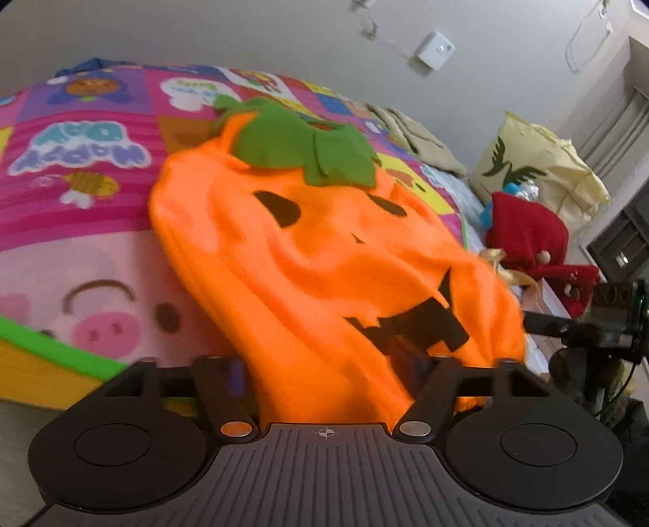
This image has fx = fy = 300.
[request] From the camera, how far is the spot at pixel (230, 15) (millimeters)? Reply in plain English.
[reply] The spot at pixel (230, 15) sits 686 millimeters from the camera.
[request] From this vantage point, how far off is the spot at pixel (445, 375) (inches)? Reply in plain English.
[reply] From where the picture was taken, the spot at pixel (445, 375) is about 3.3 inches away.
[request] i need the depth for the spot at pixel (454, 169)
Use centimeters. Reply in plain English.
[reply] The estimated depth of the spot at pixel (454, 169) from the camera is 95.2 centimeters.
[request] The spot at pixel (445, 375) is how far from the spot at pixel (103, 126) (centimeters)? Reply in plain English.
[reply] The Euclidean distance from the spot at pixel (103, 126) to the spot at pixel (445, 375) measures 34.5 centimeters.
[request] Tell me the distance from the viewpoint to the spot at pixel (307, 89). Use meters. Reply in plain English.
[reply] Measured from the camera, the spot at pixel (307, 89) is 0.708 meters away.
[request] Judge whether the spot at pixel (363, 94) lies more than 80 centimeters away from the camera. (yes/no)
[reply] yes
